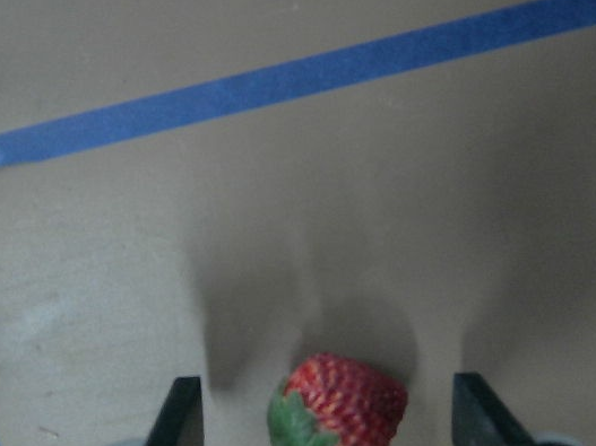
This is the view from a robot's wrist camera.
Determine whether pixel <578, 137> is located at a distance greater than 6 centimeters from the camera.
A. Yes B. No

A.

